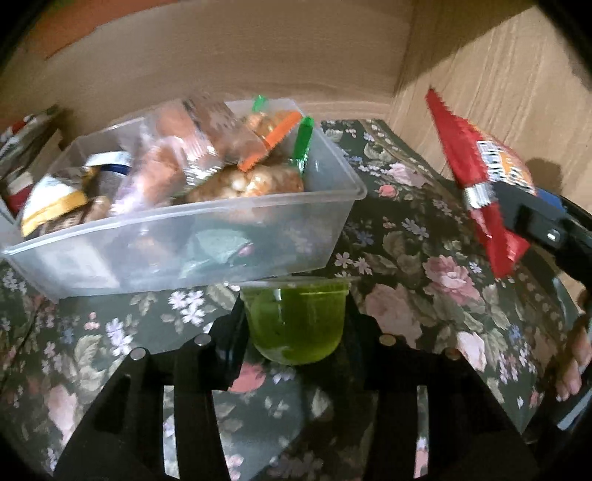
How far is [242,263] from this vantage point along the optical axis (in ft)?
0.42

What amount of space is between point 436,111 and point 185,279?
0.15 metres

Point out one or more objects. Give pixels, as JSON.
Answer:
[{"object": "snack bin", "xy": [333, 207]}]

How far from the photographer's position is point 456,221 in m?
0.20

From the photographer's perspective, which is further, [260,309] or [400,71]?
[400,71]

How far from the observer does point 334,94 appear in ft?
0.89

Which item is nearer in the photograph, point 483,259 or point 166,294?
point 166,294

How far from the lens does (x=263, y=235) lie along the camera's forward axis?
114 millimetres

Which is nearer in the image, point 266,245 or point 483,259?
point 266,245

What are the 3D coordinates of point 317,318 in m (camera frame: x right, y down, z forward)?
(0.009, 0.034, 0.095)

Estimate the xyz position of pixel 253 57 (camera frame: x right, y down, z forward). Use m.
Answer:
(-0.050, -0.209, 0.196)

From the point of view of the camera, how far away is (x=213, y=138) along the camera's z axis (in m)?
0.10

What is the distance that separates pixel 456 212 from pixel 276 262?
0.21 metres

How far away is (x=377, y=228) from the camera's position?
0.18m

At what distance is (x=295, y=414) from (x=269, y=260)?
0.09 meters

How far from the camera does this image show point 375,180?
8.95 inches

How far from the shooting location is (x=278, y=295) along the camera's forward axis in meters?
0.10
